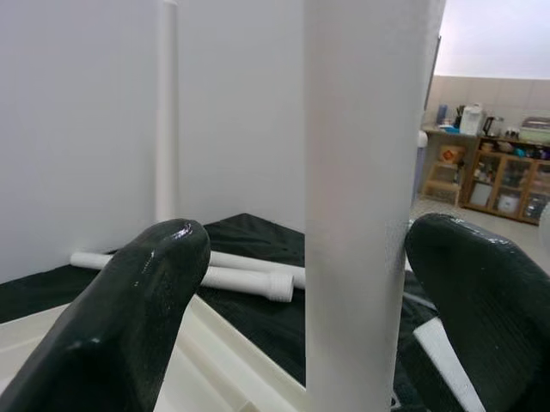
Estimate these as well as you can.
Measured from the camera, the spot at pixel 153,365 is 66 millimeters away.
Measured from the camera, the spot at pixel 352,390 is 102 millimeters away.
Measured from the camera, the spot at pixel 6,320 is 390 millimeters away.
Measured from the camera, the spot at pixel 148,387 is 64 millimeters away.
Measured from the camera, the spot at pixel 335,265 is 97 millimeters away.
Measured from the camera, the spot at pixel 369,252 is 93 millimeters away.
